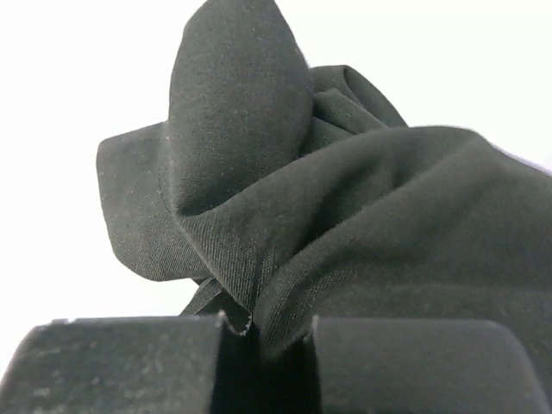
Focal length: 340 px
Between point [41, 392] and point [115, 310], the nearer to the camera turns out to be point [41, 392].
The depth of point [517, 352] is 3.2 centimetres.
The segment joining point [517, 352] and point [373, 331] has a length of 1.4 centimetres.
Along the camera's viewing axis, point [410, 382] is 3.1 centimetres out.
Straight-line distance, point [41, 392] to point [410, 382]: 3.3 centimetres.
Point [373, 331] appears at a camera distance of 3.4 centimetres.
